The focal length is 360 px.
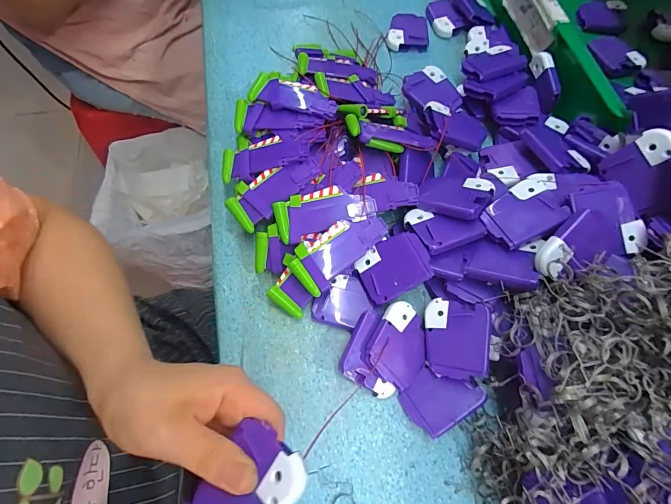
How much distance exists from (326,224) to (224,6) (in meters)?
0.390

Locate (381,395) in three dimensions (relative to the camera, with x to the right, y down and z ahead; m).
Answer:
(0.038, 0.117, 0.294)

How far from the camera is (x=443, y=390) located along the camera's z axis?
0.962 feet

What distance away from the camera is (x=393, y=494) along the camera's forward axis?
27.9 cm

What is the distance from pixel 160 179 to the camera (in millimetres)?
816

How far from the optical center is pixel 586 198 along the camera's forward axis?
29.7 centimetres

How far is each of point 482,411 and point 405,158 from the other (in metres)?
0.235

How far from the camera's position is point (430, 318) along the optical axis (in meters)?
0.307

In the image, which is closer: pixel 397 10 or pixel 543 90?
pixel 543 90

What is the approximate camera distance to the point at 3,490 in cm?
18.5

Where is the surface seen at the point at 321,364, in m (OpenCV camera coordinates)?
(-0.012, 0.099, 0.315)

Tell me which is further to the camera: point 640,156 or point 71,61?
point 71,61

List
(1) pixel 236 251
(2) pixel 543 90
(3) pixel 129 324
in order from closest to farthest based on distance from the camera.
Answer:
(3) pixel 129 324 → (1) pixel 236 251 → (2) pixel 543 90

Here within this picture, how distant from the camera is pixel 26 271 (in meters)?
0.264

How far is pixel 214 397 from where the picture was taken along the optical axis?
215 mm

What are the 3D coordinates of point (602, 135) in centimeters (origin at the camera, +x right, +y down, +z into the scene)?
(25.5, -11.1, 34.2)

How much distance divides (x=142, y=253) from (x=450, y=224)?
64.3 centimetres

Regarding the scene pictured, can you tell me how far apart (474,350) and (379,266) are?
10.3 centimetres

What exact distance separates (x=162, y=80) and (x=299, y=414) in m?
0.645

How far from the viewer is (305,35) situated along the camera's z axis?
1.516 ft

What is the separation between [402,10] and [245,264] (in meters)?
0.393

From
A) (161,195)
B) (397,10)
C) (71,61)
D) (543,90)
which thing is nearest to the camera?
(543,90)

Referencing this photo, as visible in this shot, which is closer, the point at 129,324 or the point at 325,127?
the point at 129,324
